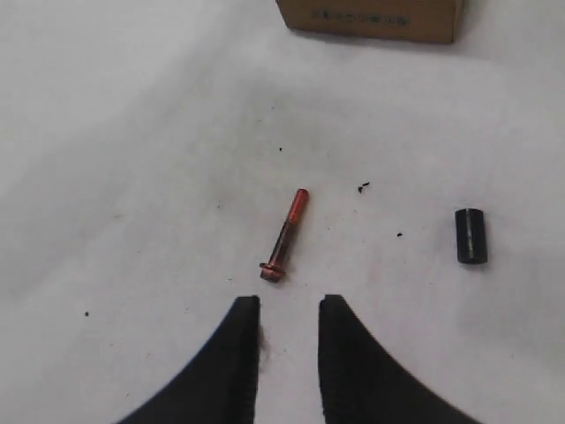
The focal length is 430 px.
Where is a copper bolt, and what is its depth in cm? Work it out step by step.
Pixel: (274, 273)
Edge pixels: (267, 280), (308, 198)
Size in pixels = sqrt((308 - 267)^2 + (280 - 198)^2) = 92 px
True size ≈ 7.0 cm
Depth = focal length * true size / size in pixels = 430 * 7.0 / 92 = 32.7 cm
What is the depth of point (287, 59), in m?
0.39
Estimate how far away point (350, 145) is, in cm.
34.3
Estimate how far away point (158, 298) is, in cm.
33.6
